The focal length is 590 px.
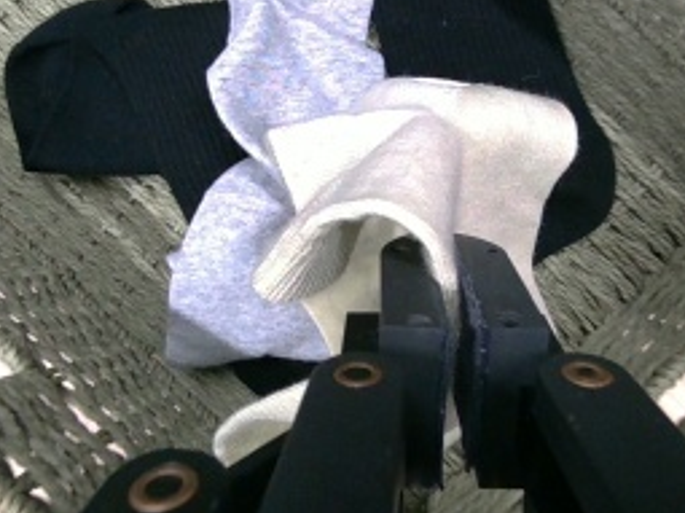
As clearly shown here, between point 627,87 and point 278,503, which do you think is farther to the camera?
point 627,87

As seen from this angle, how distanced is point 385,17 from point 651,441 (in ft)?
0.71

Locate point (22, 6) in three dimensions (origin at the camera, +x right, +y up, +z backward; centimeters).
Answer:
(-14.1, 11.1, -26.7)

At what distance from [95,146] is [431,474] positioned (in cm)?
21.5

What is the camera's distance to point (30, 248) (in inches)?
10.63

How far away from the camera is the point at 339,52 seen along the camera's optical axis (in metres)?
0.23

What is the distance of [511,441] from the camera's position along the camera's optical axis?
8.2cm

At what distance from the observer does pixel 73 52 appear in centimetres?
24.7

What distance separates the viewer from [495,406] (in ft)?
0.27

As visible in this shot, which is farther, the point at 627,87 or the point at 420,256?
the point at 627,87

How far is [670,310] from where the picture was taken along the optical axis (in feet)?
0.66

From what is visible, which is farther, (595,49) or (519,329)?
(595,49)

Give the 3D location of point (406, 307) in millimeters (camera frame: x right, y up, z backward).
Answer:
(10, -8, -88)

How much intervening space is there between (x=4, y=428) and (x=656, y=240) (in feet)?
0.80

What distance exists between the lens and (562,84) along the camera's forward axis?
232 mm

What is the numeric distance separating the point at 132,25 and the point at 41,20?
5.3 cm

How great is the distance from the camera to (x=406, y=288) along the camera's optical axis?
0.09 m
